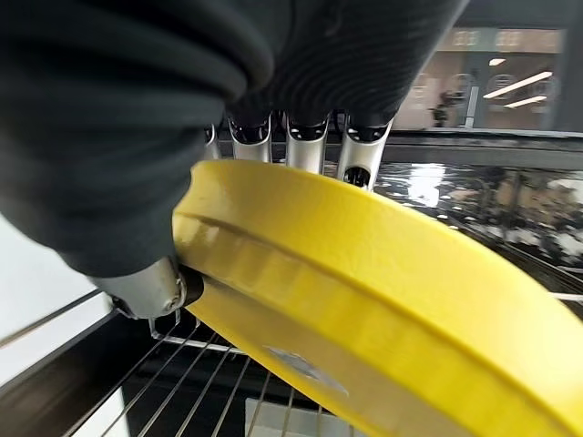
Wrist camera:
Q1. Who's closer to the camera, the spot at pixel (315, 122) or the spot at pixel (209, 230)?
A1. The spot at pixel (209, 230).

Q2. Depth to the spot at pixel (383, 210), please.
A2. 2.8 inches.

Q3. is the spot at pixel (343, 276) closer than 5.7 inches to the camera
A3. Yes.

Q4. I'd like the distance from the camera to the spot at pixel (297, 302).
A4. 2.8 inches.

Q5. Could you check if the spot at pixel (282, 76) is closer to the camera than 5.8 inches?
A5. Yes.

Q6. how far away is the spot at pixel (438, 245) from the camera in this shot
A6. 2.7 inches.

